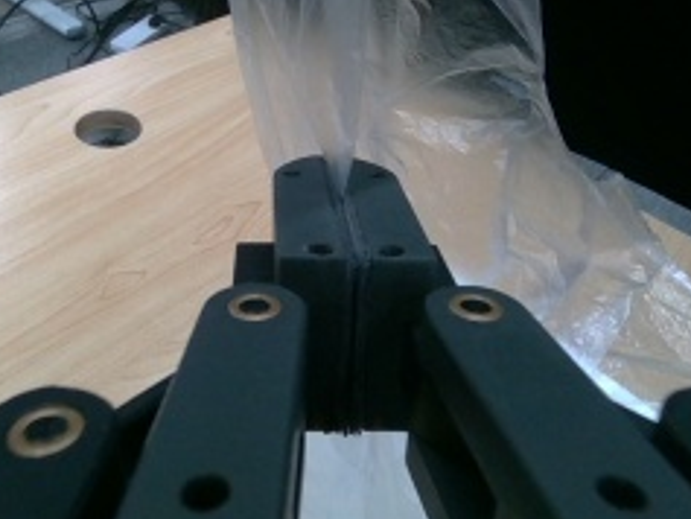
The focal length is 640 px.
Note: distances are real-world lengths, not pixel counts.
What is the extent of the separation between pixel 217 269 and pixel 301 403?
326mm

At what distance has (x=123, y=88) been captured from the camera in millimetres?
497

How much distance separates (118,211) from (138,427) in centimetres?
36.0

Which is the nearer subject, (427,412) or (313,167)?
(427,412)

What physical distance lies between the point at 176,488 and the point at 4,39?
1.88 meters

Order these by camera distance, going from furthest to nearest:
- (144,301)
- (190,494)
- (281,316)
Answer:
(144,301) → (281,316) → (190,494)

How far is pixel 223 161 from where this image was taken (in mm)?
456

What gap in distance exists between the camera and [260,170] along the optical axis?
45.9 cm

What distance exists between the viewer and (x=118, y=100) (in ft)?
1.59

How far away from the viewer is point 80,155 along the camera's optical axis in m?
0.43

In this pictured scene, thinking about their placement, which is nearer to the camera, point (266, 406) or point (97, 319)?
point (266, 406)

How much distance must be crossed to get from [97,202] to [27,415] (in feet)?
1.22

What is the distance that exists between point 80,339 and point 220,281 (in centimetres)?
8.7

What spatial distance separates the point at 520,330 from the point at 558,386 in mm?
11

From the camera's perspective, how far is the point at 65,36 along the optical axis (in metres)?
1.63

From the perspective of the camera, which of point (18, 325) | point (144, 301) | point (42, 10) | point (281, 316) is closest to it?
point (281, 316)

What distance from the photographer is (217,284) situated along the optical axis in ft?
1.23

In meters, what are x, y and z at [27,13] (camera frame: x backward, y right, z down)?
(-1.665, -0.888, -0.688)

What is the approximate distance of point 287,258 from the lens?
0.09 m

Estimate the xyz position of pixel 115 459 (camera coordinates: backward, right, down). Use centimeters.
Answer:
(-5.9, -2.2, 1.9)

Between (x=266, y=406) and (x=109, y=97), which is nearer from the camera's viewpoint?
(x=266, y=406)

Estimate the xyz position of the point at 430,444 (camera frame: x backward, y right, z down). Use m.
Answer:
(-0.082, 0.010, 0.023)

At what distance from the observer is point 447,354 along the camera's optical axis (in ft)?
0.24
